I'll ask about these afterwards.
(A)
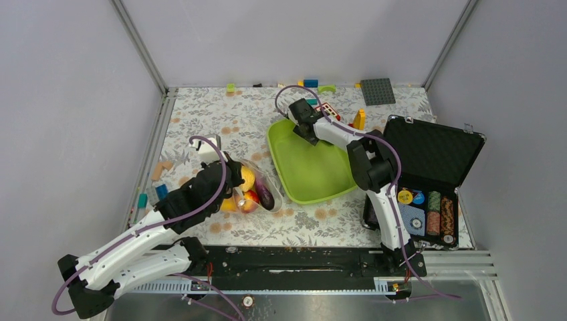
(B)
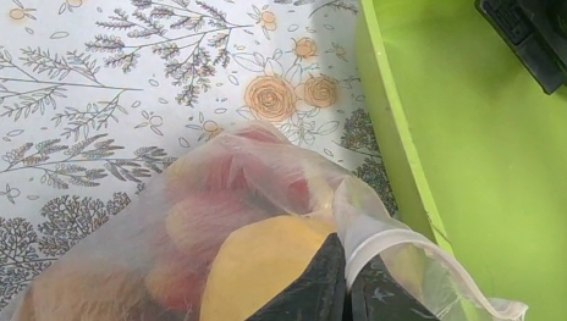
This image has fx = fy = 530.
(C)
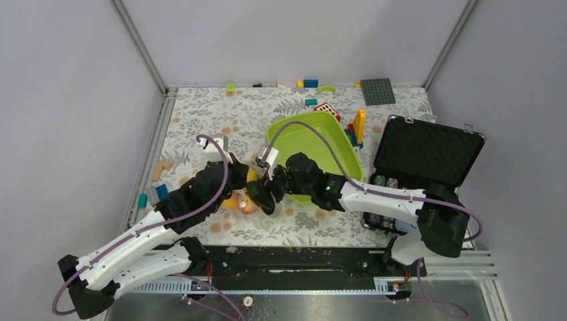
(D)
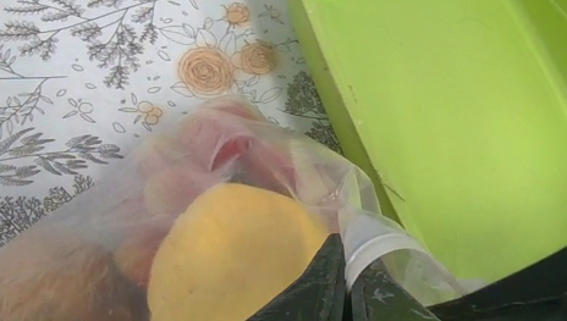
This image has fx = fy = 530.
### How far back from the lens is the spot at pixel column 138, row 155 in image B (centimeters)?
37 centimetres.

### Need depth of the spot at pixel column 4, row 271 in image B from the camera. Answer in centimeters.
33 centimetres.

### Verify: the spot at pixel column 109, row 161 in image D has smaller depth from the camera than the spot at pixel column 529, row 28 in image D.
Yes.

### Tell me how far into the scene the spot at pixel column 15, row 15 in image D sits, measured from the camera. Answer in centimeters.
38 centimetres.

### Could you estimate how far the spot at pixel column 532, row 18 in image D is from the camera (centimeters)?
48 centimetres.

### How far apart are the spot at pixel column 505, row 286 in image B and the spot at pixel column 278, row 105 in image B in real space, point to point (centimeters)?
23 centimetres.

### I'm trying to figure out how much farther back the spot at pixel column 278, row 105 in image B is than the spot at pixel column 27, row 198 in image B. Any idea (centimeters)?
6 centimetres.

